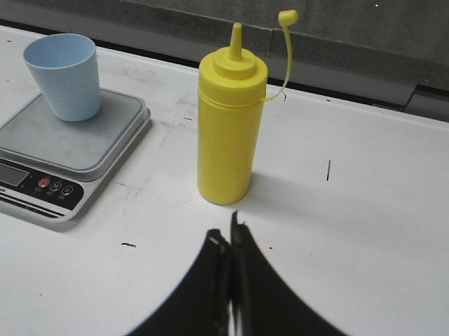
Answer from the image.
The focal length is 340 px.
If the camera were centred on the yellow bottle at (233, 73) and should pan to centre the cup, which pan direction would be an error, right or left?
Right.
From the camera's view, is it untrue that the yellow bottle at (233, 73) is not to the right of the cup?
Yes.
